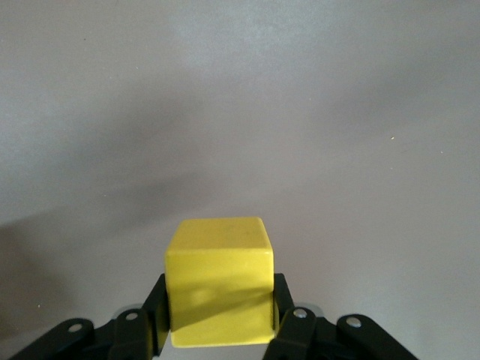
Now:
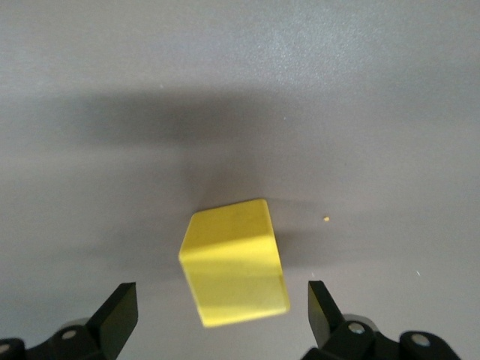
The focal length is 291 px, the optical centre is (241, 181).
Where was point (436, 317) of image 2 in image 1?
[459, 172]
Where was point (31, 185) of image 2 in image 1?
[255, 164]
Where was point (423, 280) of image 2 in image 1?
[448, 155]
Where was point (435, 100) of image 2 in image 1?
[433, 67]
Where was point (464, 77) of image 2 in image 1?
[444, 53]
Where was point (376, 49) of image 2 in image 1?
[402, 54]
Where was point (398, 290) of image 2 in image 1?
[437, 164]
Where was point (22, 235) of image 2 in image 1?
[252, 191]
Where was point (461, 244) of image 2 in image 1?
[462, 130]
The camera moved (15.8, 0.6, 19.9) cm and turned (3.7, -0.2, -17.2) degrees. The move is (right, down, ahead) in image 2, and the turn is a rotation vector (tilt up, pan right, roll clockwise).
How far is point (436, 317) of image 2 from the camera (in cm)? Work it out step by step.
Same point in image 1: (459, 172)
Lens distortion: small
With the camera's turn undone = (459, 172) rotated by (-3.7, 0.2, 17.2) degrees = (452, 256)
Parallax in y = 256 − 317 = -61 px
Pixels from centre = 256 − 181 = 75 px
Depth = (focal length × move down − pixels from centre × move ahead) ÷ parallax = (291 × 0.6 − 75 × 19.9) ÷ (-61) = (174.6 − 1492.5) ÷ (-61) = -1317.9 ÷ (-61) = 21.6 cm
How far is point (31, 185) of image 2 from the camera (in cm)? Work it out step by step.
Same point in image 1: (255, 164)
Lens distortion: small
With the camera's turn undone = (255, 164) rotated by (-3.7, 0.2, 17.2) degrees = (258, 188)
Parallax in x = 258 − 31 = 227 px
Pixels from centre = 258 − 241 = 17 px
Depth = (focal length × move right − pixels from centre × move ahead) ÷ parallax = (291 × 15.8 − 17 × 19.9) ÷ 227 = (4597.8 − 338.3) ÷ 227 = 4259.5 ÷ 227 = 18.8 cm
